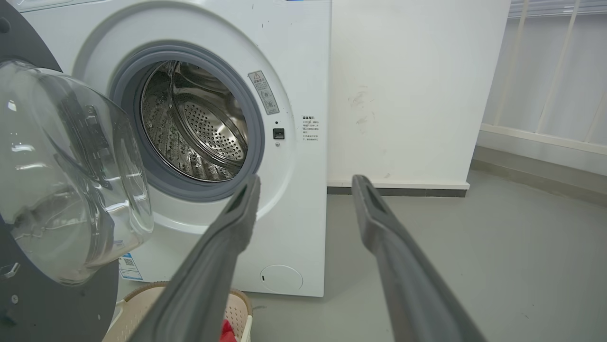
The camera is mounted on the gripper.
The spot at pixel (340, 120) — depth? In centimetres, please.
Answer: 102.8 centimeters
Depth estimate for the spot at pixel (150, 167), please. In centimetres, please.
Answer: 55.4 centimeters
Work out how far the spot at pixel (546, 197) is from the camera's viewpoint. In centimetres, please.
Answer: 109.0 centimeters
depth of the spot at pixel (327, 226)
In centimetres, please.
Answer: 95.0 centimeters
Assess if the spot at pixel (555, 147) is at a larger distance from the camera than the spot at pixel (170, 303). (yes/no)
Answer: yes
